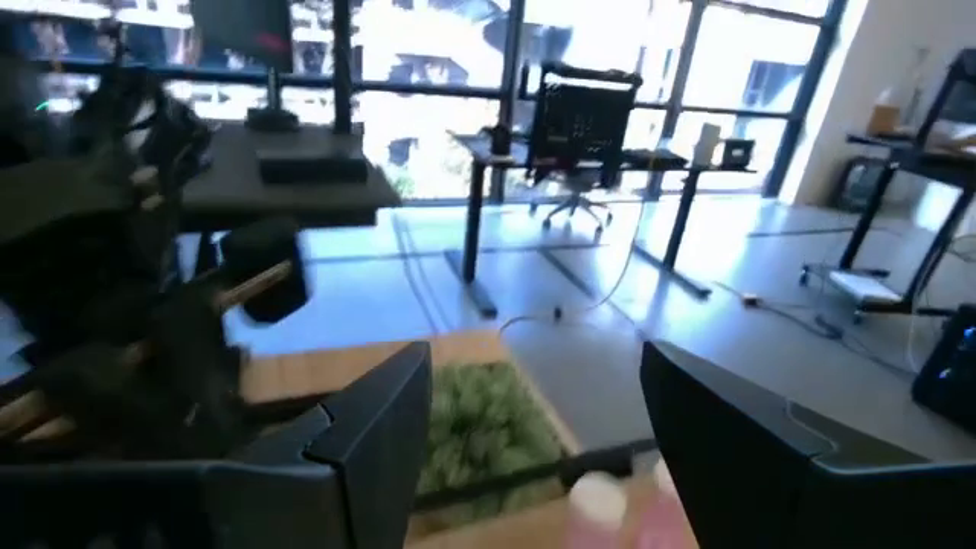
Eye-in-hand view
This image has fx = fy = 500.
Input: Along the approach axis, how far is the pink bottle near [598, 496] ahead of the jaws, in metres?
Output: 0.091
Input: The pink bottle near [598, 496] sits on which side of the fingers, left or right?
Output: right
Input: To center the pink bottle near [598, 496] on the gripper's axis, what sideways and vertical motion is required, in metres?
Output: right 0.038, down 0.128
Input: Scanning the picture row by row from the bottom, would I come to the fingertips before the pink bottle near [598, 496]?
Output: no
